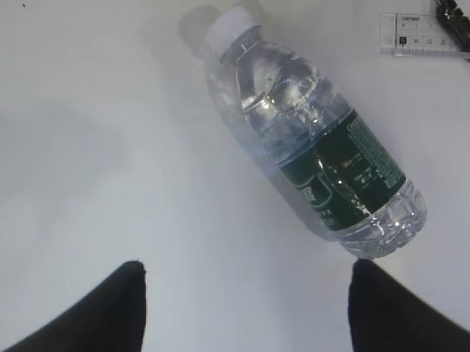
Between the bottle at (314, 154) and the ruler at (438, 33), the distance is 0.145 m.
